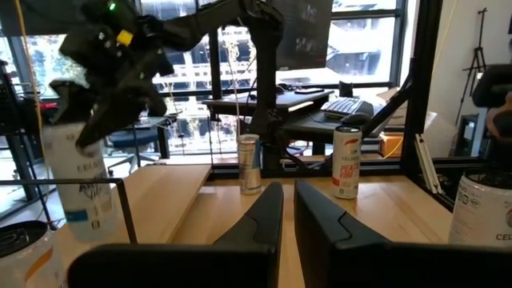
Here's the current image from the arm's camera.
What's the distance between the canned beverage at x=250, y=156 and the can at x=347, y=133? [cm] 21.4
i wonder if the canned beverage at x=250, y=156 is wider than 7 centimetres
Yes or no? no
What's the actual width across the can at x=347, y=133? [cm] 5.4
Report the longest visible dimension of the canned beverage at x=250, y=156. [cm] 14.0
